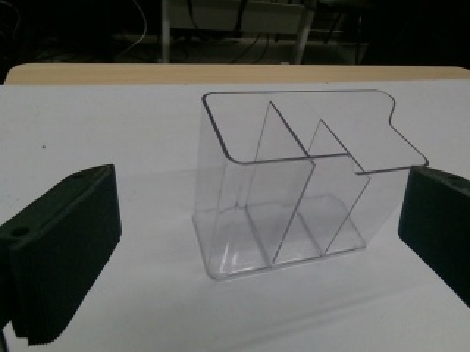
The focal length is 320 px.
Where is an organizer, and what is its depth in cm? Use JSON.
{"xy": [288, 209], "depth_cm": 17.7}
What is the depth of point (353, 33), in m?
2.297
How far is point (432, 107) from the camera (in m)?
0.438
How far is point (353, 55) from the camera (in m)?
2.237
